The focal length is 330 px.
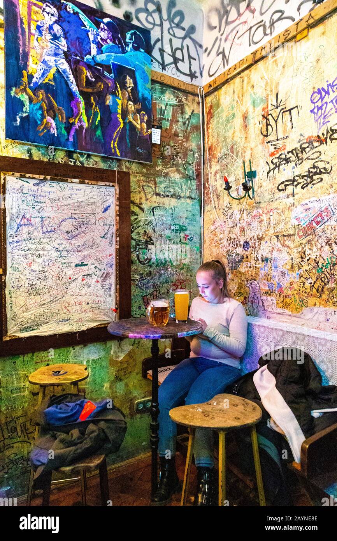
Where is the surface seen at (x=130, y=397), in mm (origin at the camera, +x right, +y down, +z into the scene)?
(-313, 1053, 2713)

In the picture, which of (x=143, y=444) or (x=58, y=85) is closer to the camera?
(x=58, y=85)

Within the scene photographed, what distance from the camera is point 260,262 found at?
2523mm

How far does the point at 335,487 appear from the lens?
157cm

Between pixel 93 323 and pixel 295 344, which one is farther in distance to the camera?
pixel 93 323

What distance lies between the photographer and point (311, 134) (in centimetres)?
214

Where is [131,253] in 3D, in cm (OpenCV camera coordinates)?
(-30, -14, 269)

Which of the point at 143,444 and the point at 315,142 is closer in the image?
the point at 315,142

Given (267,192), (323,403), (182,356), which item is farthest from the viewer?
(182,356)

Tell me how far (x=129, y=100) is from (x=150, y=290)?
1.54 metres

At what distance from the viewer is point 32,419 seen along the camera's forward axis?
2270mm

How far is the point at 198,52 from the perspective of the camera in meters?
3.05

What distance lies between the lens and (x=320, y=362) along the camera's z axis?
195cm

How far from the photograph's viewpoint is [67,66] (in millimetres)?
2314

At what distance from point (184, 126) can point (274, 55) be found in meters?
0.92

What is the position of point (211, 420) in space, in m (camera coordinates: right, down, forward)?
(0.20, 0.71, 1.56)

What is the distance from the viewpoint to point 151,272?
2830 millimetres

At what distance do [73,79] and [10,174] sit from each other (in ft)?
2.73

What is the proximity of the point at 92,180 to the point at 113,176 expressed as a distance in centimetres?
17

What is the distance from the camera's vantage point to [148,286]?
2.81m

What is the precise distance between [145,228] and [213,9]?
81.5 inches

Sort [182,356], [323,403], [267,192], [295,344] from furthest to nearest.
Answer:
[182,356], [267,192], [295,344], [323,403]

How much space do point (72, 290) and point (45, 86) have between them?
1412 mm
